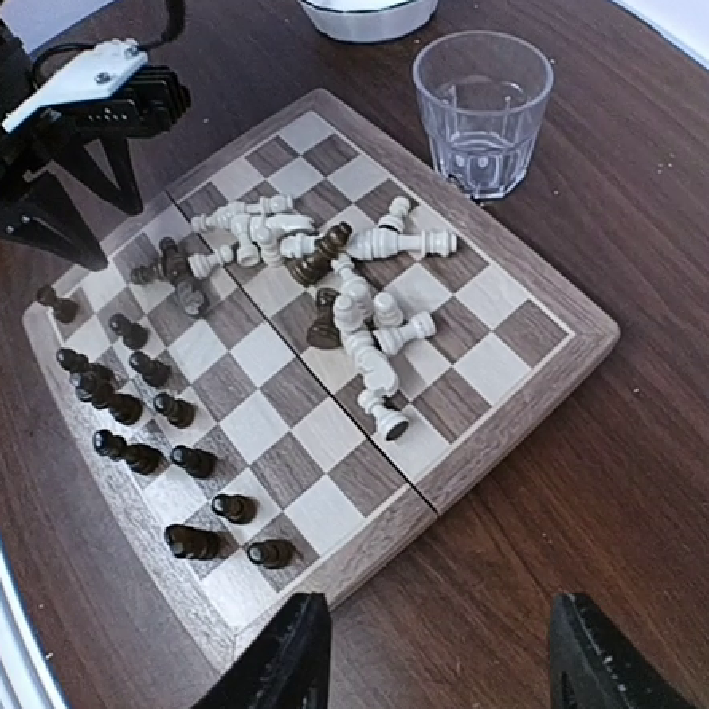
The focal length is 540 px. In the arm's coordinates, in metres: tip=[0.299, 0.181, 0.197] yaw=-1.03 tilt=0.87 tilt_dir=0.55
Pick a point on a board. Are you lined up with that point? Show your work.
Board: at (346, 493)
Where the gripper would land if lowered vertically: (444, 597)
Offset right in the picture ≈ -0.048 m
Offset up in the picture ≈ 0.054 m
Picture right, in the arm's axes = (cos(yaw), sin(yaw)) = (cos(-1.03), sin(-1.03)) = (0.515, -0.857)
Picture up, in the arm's axes = (-sin(yaw), cos(yaw)) = (0.857, 0.515)
Move = offset right × picture right + offset up × picture up = -0.048 × (0.515, -0.857) + 0.054 × (0.857, 0.515) = (0.022, 0.069) m
New position = tip + move = (0.299, 0.181) + (0.022, 0.069) = (0.321, 0.250) m
Distance to move = √(0.022² + 0.069²) = 0.072 m
Lined up (within 0.02 m)? 0.072 ≥ 0.02, so no
